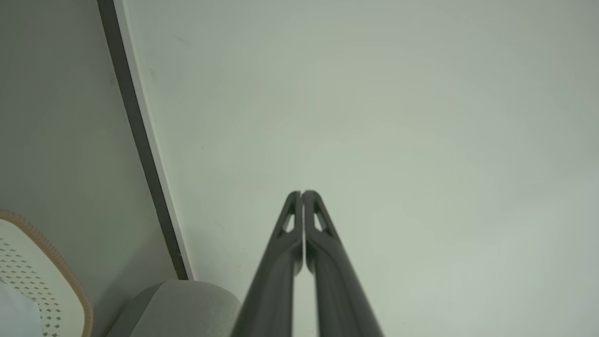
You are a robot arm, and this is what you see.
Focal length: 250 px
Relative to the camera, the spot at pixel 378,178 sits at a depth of 31 inches.
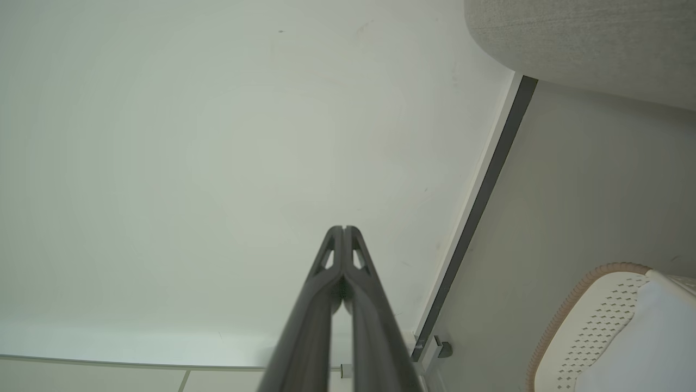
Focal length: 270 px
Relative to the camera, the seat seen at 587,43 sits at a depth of 8 inches.
